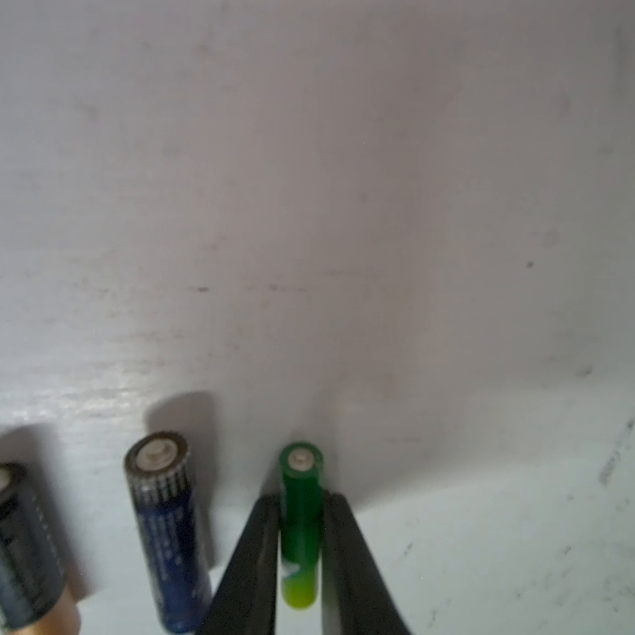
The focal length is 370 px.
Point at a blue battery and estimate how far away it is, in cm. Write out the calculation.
Position in the image: (167, 530)
Edges: (140, 538), (197, 529)
Span in the image = sqrt((197 - 140)^2 + (538 - 529)^2) = 58 px
Real span ≈ 1.2 cm
Distance from the camera = focal length * real span / span in the image = 370 * 1.2 / 58 = 7.7 cm
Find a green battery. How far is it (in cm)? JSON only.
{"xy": [302, 540], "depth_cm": 8.6}
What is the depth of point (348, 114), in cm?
6.3
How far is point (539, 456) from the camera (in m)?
0.10
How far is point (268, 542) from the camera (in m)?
0.08
